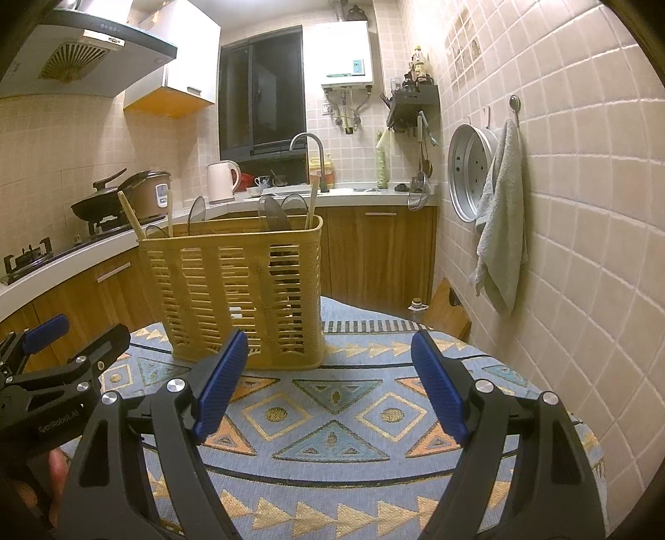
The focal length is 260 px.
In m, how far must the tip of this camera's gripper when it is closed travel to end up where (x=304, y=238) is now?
0.100

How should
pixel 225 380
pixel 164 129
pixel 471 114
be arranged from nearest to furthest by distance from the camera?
pixel 225 380 < pixel 471 114 < pixel 164 129

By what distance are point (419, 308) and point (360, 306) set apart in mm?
322

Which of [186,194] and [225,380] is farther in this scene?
[186,194]

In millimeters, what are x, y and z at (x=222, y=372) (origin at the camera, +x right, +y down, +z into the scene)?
(-42, 38, 85)

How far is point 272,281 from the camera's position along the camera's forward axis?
21.8 centimetres

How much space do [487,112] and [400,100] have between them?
0.512 m

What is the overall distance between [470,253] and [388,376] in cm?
64.8

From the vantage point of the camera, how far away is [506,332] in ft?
1.593

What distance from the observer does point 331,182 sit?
5.280 ft

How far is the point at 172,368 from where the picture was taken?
0.779 ft

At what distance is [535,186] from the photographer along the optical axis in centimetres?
35.4

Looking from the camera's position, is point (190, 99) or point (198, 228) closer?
point (198, 228)

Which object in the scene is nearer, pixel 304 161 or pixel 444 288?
pixel 444 288

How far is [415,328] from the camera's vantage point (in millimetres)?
318

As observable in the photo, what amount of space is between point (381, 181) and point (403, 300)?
2.574 ft

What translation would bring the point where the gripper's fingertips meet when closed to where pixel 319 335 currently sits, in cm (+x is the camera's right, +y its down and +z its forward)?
(-1.4, 3.0, 12.6)

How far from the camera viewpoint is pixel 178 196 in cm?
152.5

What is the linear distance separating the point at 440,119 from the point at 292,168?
3.727 feet

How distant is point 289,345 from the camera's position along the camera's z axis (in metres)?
0.245

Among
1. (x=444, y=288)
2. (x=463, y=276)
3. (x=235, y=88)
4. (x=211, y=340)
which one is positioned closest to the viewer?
(x=211, y=340)

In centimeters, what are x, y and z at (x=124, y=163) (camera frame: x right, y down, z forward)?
(-117.7, -61.0, 98.9)

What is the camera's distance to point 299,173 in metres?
1.739

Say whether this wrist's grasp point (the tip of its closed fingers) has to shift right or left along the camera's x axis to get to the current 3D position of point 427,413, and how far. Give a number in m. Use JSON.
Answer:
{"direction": "right", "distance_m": 0.084}

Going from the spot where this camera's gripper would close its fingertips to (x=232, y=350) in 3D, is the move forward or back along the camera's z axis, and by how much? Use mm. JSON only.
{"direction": "back", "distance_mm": 31}

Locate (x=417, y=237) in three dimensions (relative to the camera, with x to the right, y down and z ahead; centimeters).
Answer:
(40.7, -15.9, 116.4)

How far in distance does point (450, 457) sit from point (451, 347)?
151mm
